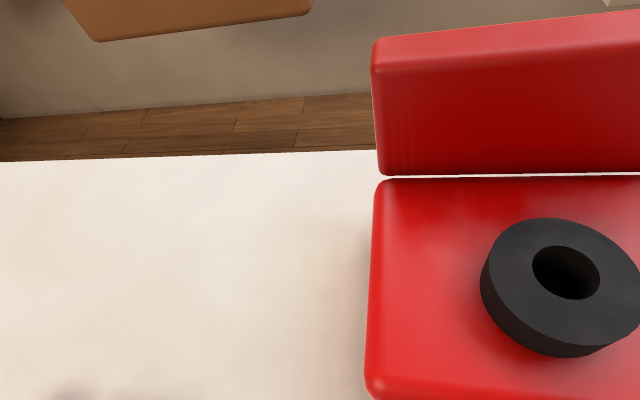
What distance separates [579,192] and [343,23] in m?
1.425

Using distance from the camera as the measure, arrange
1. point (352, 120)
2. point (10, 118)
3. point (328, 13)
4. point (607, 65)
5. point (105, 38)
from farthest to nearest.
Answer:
1. point (10, 118)
2. point (352, 120)
3. point (328, 13)
4. point (105, 38)
5. point (607, 65)

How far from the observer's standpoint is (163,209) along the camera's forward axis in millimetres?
568

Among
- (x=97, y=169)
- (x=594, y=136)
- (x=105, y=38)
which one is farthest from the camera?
(x=105, y=38)

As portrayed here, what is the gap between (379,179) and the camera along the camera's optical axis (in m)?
0.517

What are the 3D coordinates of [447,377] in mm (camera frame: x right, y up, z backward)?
(93, -129, -248)

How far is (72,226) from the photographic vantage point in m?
0.586

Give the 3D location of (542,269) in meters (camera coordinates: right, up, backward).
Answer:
(0.181, -0.056, -0.277)

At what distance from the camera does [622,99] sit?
25.9cm

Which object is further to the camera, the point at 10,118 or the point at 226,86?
the point at 10,118

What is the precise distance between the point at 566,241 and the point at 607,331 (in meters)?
0.062

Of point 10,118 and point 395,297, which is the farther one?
point 10,118

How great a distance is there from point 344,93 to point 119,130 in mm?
1342

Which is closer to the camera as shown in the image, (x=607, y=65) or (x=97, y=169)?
(x=607, y=65)

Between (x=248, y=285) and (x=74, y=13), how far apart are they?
97.7 cm

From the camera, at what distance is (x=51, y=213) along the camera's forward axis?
616mm

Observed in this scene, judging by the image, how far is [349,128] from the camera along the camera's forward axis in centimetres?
164.3

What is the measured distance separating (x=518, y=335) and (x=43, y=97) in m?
2.781

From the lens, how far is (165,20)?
2.997 ft

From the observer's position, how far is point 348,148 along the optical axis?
156.7cm

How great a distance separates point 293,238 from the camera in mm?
485

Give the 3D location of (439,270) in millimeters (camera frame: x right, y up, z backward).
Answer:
(104, -61, -295)

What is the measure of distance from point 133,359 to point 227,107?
1703 mm
